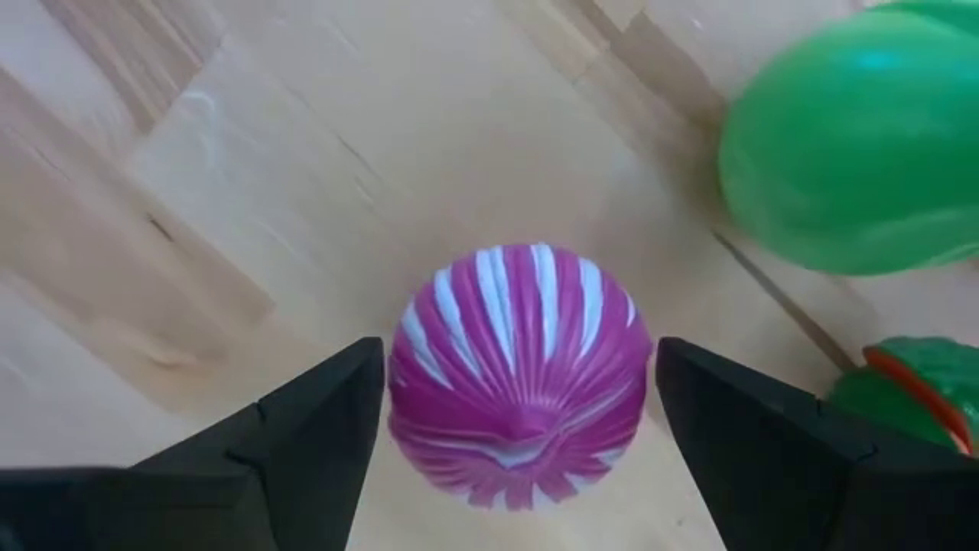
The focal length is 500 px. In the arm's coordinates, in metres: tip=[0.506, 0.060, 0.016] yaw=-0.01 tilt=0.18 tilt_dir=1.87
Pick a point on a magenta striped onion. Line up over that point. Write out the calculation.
Magenta striped onion: pixel (522, 351)
Going straight down, the gripper lands at: (536, 361)
Offset right in the image ≈ -0.004 m
Offset up in the image ≈ 0.009 m
Image right, in the arm's axes = (cos(yaw), sin(yaw)) = (cos(-0.01), sin(-0.01)) = (1.000, -0.010)
Image up, in the arm's axes = (-sin(yaw), cos(yaw)) = (0.010, 1.000)
Move = offset right · image right + offset up · image up = -0.004 · (1.000, -0.010) + 0.009 · (0.010, 1.000) = (-0.004, 0.009) m
Target = tip + move = (0.506, 0.060) + (-0.004, 0.009) = (0.502, 0.069) m
Length of the move = √((-0.004)² + 0.009²) = 0.010 m
Lined up before moving (within 0.02 m)? 0.010 < 0.02, so yes
